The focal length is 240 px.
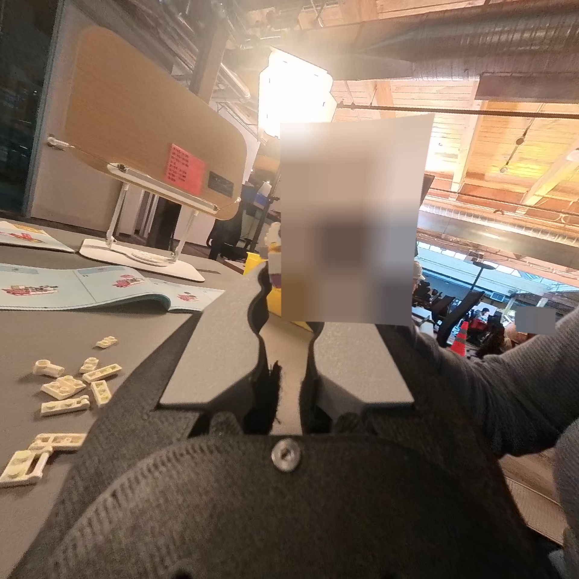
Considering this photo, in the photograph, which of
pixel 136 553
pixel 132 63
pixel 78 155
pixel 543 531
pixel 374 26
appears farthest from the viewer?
pixel 374 26

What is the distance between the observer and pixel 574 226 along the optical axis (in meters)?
4.162

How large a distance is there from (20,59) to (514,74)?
15.453ft

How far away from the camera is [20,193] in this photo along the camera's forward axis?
2.955m

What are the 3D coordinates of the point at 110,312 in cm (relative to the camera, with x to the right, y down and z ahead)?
(-20.9, 2.7, 28.4)

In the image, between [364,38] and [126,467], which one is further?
[364,38]

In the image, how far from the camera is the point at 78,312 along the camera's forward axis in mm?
261

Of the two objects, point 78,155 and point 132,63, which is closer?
point 78,155

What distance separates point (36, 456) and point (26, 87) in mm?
4458

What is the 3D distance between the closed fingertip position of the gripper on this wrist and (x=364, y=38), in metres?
2.964

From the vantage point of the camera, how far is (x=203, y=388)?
6.7 centimetres

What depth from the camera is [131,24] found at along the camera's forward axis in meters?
2.923

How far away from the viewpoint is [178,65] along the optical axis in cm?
347.8

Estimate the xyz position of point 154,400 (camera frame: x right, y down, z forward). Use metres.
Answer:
(-0.035, 0.029, 0.064)

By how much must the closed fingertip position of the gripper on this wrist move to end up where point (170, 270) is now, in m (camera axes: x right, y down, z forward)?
(-0.262, -0.027, 0.381)

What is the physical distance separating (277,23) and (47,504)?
3.692 meters

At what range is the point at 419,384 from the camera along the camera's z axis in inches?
2.71

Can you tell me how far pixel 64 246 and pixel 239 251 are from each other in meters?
2.700

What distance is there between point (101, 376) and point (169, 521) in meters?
0.192

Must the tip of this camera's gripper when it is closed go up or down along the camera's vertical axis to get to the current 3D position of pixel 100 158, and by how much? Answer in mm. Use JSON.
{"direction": "up", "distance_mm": 209}

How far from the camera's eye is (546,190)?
3.888 metres

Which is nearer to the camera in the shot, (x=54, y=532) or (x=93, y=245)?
(x=54, y=532)

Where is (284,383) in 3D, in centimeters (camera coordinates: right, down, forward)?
(-0.6, 10.9, 28.1)

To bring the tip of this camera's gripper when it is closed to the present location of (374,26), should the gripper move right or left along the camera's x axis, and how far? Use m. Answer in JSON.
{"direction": "right", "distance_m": 0.720}

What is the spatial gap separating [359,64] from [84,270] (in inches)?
114.63

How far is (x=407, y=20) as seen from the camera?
1.911 meters

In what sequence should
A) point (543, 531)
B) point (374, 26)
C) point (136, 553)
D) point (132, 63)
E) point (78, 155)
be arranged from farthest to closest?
point (374, 26) > point (132, 63) > point (78, 155) > point (543, 531) > point (136, 553)
